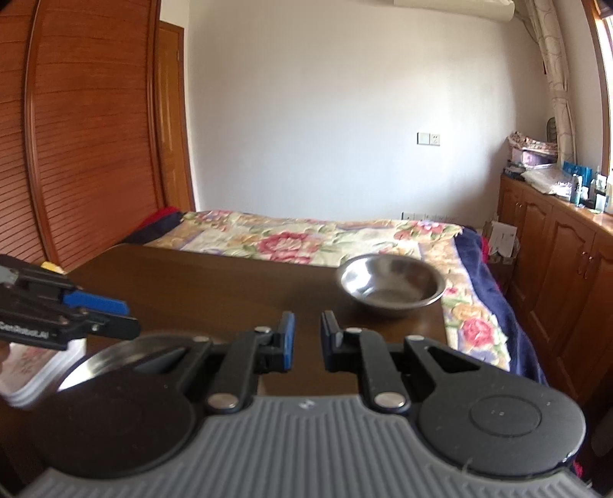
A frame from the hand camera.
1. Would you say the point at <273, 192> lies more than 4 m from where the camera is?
No
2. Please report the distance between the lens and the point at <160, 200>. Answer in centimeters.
132.1 cm
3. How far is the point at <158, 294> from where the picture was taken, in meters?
0.373 m
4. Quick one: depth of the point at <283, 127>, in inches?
78.1 in
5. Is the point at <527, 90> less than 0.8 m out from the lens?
No
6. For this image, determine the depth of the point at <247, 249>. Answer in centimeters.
115.4 cm
